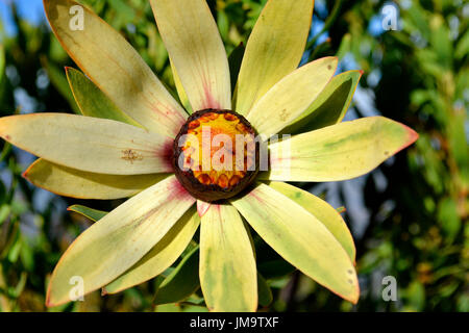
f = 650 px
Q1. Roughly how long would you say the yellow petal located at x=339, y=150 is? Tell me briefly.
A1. It comes to about 0.035 m.

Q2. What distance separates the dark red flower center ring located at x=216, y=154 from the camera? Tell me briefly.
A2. 0.139 m from the camera.

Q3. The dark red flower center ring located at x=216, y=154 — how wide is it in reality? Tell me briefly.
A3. Something like 0.019 m.

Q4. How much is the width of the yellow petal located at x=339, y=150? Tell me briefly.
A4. About 0.012 m.

